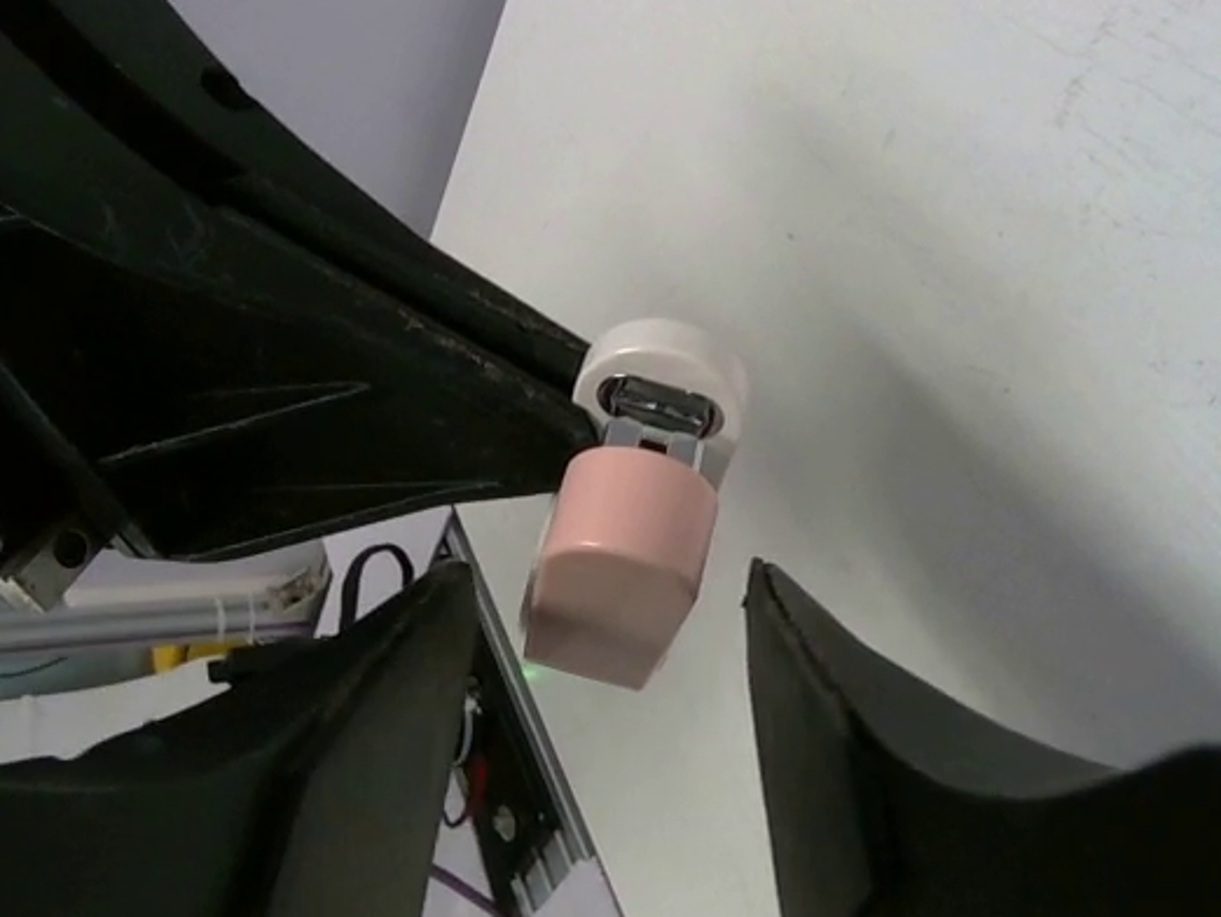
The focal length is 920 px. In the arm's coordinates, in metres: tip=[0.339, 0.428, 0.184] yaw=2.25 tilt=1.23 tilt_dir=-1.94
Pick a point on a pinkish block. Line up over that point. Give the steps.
Pinkish block: at (621, 564)
Spot straight below the gripper: (1123, 575)
Error right in the picture ≈ 0.027 m (as if seen from straight overhead; perspective puts the point's pixel left of the landing spot)
Error up in the picture ≈ 0.004 m
Picture right, in the arm's axes = (cos(yaw), sin(yaw)) = (cos(2.25), sin(2.25)) = (-0.628, 0.778)
Picture up, in the arm's axes = (-sin(yaw), cos(yaw)) = (-0.778, -0.628)
Move = error right × picture right + error up × picture up = 0.027 × (-0.628, 0.778) + 0.004 × (-0.778, -0.628) = (-0.020, 0.018) m
Target = tip + move = (0.339, 0.428) + (-0.020, 0.018) = (0.319, 0.446) m
Length of the move = √((-0.020)² + 0.018²) = 0.027 m
Lined up already (within 0.02 m)? 0.027 ≥ 0.02, so no
